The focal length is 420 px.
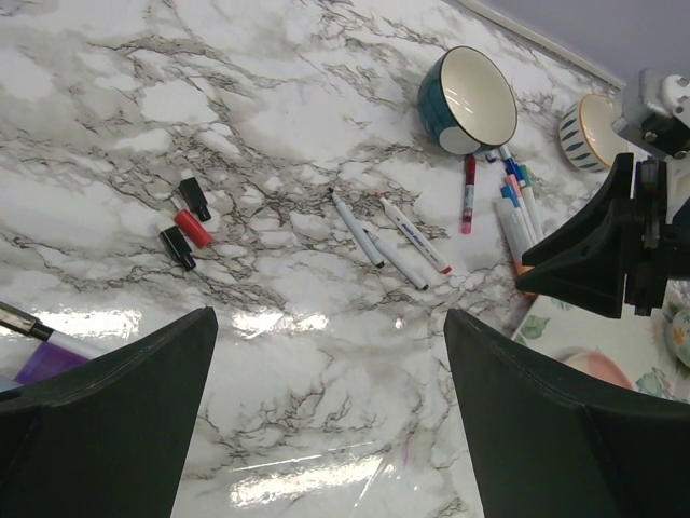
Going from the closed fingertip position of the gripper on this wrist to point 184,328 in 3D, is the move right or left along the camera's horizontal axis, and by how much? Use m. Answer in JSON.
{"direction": "left", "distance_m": 0.041}

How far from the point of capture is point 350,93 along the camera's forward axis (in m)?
0.435

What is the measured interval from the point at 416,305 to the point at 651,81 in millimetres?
255

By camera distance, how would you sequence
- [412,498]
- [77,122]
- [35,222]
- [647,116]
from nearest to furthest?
[647,116]
[35,222]
[77,122]
[412,498]

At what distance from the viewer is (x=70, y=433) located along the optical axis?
0.072m

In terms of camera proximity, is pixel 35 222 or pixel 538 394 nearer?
pixel 538 394

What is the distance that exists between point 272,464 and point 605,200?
311mm

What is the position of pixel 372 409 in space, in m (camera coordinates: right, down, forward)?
(0.022, 0.127, 0.370)

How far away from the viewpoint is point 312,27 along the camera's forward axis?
1.405ft

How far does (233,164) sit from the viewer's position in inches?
13.91

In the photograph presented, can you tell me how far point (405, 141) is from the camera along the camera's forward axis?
460 millimetres

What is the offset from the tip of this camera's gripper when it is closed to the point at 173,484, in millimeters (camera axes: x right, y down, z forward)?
(-41, 41, -35)

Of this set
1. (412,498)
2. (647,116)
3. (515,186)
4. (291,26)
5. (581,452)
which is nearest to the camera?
(581,452)

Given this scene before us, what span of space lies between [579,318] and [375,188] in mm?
325

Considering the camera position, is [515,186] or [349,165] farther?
[515,186]

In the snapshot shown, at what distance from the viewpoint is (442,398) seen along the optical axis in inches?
16.15

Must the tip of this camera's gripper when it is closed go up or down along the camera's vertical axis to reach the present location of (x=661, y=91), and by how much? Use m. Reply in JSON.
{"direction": "up", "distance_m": 0.113}

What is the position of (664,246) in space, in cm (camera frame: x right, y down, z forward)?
(19.0, -1.1, 25.0)

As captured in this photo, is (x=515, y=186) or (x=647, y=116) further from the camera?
(x=515, y=186)

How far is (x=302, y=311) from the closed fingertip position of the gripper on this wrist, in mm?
211

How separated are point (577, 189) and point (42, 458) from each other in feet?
2.245

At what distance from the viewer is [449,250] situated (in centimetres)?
45.7

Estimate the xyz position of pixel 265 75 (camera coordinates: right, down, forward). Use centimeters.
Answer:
(-7.6, -17.5, 38.8)

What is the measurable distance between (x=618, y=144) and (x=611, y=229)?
1.404 ft

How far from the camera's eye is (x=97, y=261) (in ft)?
0.944

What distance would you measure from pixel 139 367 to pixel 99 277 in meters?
0.228

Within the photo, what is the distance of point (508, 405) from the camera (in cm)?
9.2
